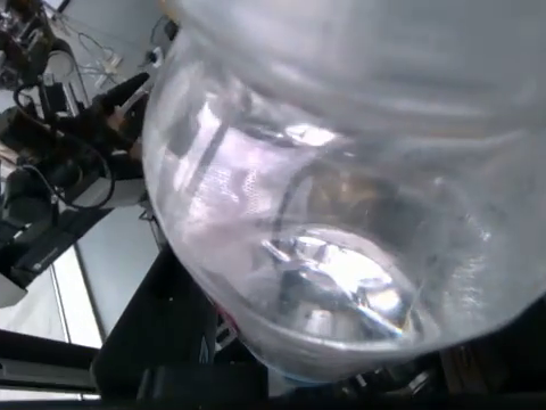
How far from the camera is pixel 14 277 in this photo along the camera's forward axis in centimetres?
59.1

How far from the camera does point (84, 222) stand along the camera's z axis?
584 mm

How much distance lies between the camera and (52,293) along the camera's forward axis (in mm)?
2690

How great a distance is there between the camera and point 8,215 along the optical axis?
0.52 meters

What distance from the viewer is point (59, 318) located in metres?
2.58

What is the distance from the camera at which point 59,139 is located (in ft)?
1.64

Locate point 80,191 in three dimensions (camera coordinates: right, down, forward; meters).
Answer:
(-0.273, -0.019, 0.533)

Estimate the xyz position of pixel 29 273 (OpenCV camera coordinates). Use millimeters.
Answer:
(-389, 110, 600)

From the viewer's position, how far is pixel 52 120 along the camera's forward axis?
49.3 cm

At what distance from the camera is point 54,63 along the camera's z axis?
1.54 m

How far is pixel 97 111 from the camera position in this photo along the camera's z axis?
1.731 feet
